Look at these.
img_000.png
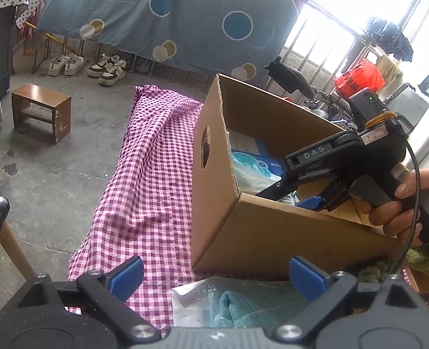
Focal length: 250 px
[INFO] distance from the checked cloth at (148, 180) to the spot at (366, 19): 176.8 cm
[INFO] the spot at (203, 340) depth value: 5.4 cm
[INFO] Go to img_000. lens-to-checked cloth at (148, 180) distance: 32.1 cm
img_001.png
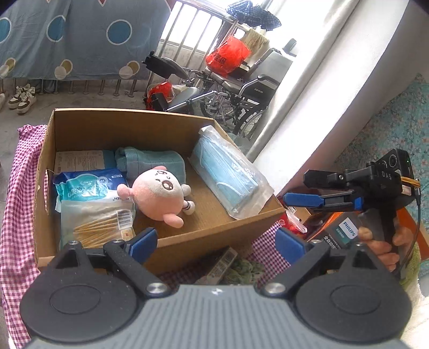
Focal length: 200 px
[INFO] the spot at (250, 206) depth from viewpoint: 39.0 cm
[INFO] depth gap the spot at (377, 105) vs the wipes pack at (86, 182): 65.9 cm
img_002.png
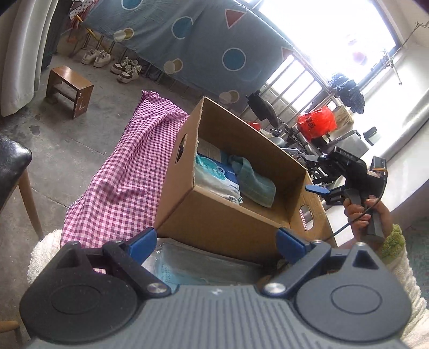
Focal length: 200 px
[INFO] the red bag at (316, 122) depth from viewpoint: 137.9 cm
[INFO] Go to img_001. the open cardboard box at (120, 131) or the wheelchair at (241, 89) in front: the open cardboard box
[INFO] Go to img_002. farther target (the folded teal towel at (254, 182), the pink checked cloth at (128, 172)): the folded teal towel
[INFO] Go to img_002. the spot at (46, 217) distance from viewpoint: 52.9 cm
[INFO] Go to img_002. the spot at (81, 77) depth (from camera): 79.3 cm
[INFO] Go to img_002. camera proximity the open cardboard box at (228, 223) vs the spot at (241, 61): the open cardboard box at (228, 223)
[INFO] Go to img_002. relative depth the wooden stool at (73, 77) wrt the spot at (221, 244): 46.2 cm
